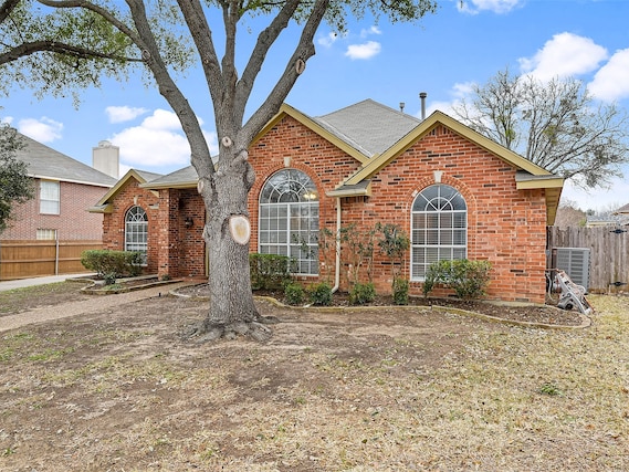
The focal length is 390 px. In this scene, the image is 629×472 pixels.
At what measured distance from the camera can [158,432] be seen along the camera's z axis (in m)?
3.29

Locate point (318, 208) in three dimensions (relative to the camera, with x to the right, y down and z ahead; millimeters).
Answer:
(129, -746, 10487)

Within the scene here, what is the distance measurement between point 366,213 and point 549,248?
7.12m

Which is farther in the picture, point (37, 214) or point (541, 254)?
point (37, 214)

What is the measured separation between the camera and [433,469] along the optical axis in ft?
8.79

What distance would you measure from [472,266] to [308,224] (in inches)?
176

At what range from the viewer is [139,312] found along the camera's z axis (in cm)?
853

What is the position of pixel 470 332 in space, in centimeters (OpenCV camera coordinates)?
(261, 161, 639)

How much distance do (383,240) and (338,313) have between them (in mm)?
2099

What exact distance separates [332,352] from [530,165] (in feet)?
18.8

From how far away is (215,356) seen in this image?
5.29m

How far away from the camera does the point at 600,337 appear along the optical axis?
6150 mm

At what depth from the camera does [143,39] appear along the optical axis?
23.8 feet

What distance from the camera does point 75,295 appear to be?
11.4 m

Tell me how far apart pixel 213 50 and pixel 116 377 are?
210 inches

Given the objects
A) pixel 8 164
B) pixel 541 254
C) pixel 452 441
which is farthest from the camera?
pixel 8 164

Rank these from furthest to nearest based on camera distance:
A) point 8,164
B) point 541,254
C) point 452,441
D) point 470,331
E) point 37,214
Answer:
point 37,214 > point 8,164 > point 541,254 > point 470,331 > point 452,441

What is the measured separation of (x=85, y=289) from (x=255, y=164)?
6371mm

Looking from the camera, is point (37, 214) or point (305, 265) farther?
point (37, 214)

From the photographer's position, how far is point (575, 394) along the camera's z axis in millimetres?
3927

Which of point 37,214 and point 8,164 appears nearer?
point 8,164

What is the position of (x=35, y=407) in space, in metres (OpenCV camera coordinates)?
(-2.73, 1.68, 3.91)

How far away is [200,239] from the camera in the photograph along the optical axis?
45.9ft
